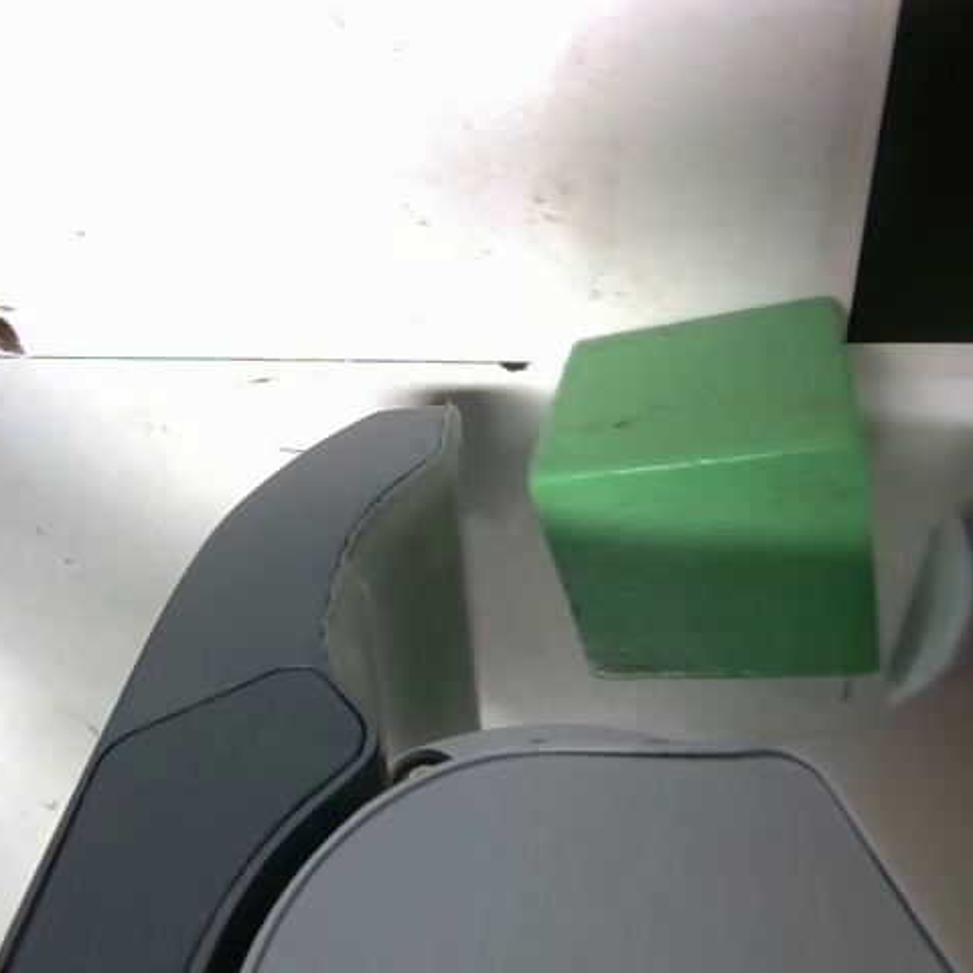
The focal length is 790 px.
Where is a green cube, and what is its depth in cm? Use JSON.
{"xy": [698, 475], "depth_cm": 9.3}
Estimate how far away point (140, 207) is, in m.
0.140
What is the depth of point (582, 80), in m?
0.109
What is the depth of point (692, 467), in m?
0.093
